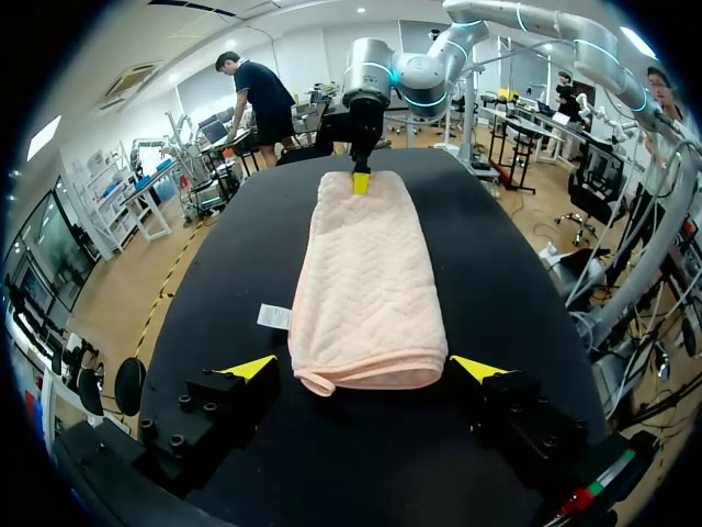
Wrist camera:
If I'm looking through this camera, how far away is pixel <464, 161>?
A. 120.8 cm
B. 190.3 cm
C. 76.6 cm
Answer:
B. 190.3 cm
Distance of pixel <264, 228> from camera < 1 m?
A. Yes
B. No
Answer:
A. Yes
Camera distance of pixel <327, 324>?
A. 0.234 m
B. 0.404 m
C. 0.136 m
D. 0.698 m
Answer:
A. 0.234 m
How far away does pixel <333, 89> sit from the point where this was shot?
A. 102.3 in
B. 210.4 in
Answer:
A. 102.3 in
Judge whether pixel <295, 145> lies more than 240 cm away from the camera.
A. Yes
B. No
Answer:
B. No
